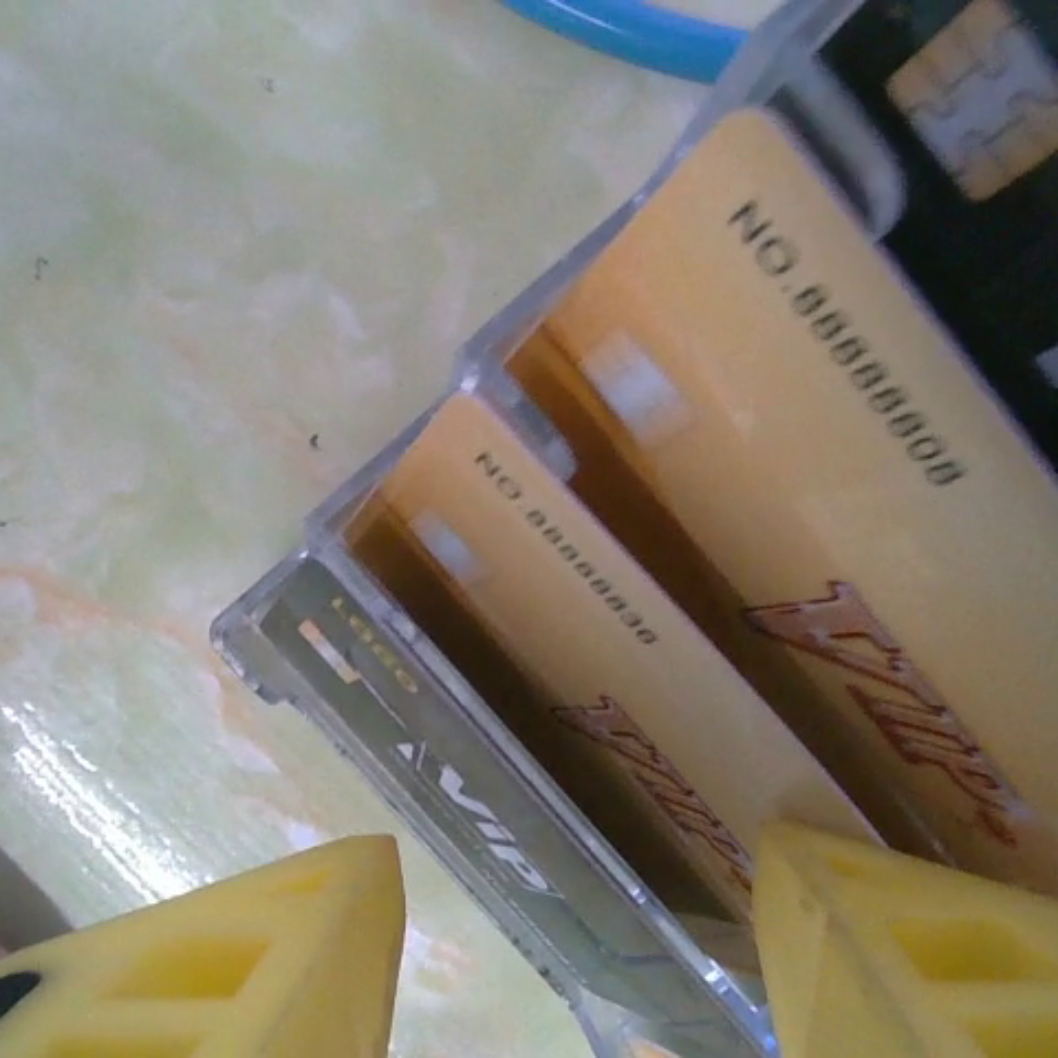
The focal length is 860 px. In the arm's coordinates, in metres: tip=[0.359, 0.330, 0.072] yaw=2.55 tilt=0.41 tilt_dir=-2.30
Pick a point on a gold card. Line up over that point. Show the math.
Gold card: pixel (812, 428)
Where the gripper would land: (572, 834)
Offset right in the picture ≈ 0.017 m
Offset up in the picture ≈ 0.044 m
Picture right, in the arm's axes = (cos(yaw), sin(yaw)) = (cos(2.55), sin(2.55)) = (-0.830, 0.558)
Picture up, in the arm's axes = (-sin(yaw), cos(yaw)) = (-0.558, -0.830)
Move = offset right × picture right + offset up × picture up = 0.017 × (-0.830, 0.558) + 0.044 × (-0.558, -0.830) = (-0.039, -0.027) m
Target = tip + move = (0.359, 0.330) + (-0.039, -0.027) = (0.320, 0.303) m
Length of the move = √((-0.039)² + (-0.027)²) = 0.047 m
Lined up before moving (within 0.02 m)? 0.047 ≥ 0.02, so no
